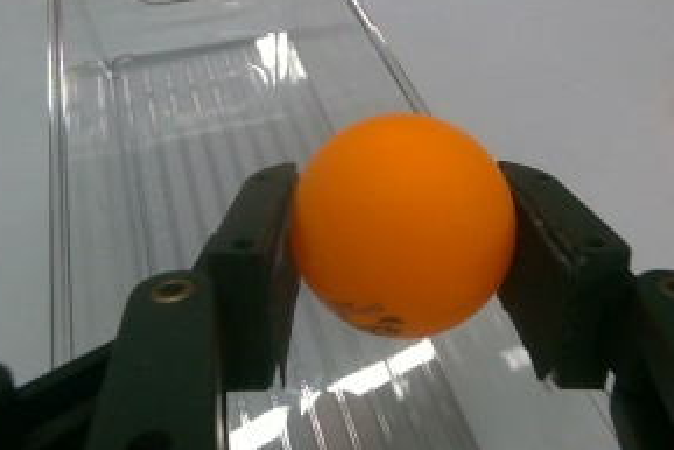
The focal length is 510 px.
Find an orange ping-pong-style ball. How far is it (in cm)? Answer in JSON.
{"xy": [404, 213], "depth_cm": 6.9}
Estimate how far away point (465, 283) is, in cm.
7.2
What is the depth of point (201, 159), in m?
0.224
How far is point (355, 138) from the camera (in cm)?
7.7
